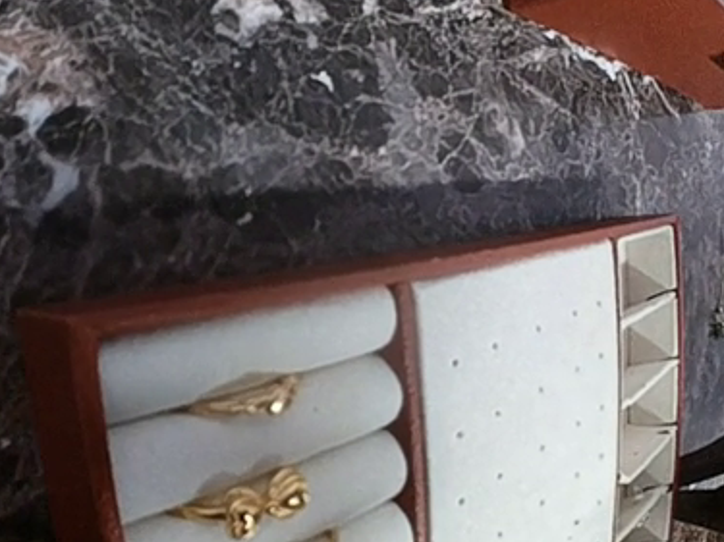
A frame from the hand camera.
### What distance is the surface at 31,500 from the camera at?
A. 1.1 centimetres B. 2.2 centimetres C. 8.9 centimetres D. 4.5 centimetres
C

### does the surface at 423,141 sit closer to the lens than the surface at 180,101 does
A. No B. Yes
A

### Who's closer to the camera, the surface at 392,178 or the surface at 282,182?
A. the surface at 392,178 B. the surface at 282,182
B

